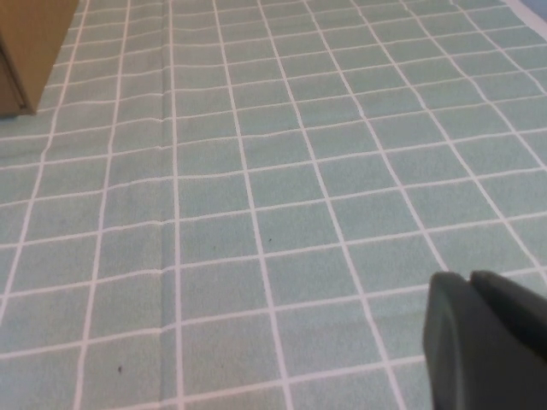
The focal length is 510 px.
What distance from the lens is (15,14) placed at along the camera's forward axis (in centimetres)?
40.6

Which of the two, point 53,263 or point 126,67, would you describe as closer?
point 53,263

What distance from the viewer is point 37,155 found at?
37.9 centimetres

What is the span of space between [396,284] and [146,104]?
0.841 ft

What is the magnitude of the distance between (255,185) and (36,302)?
5.77 inches

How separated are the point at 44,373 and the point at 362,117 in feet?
0.89

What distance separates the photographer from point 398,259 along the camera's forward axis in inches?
11.27

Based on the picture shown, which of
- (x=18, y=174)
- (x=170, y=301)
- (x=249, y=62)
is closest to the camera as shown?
(x=170, y=301)

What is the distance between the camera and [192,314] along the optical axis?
0.879 ft

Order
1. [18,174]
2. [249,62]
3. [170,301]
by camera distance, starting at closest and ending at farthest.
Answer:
[170,301], [18,174], [249,62]

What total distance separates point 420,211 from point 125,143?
0.707 ft

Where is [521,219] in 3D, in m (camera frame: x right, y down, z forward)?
(0.148, 0.005, 0.302)

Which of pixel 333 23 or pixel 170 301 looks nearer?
pixel 170 301

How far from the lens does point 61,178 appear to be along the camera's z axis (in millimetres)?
358

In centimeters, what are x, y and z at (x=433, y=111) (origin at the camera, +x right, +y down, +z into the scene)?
(12.5, -7.4, 38.8)

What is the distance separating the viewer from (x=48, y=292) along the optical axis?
28.5cm

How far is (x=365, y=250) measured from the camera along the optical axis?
11.52 inches

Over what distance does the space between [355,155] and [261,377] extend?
17.7cm

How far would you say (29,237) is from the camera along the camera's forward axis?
0.32m

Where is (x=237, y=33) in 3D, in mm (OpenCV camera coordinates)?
(-29, -174, 509)

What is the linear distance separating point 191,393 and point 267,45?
0.35 m

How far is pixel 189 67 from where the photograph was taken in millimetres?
464
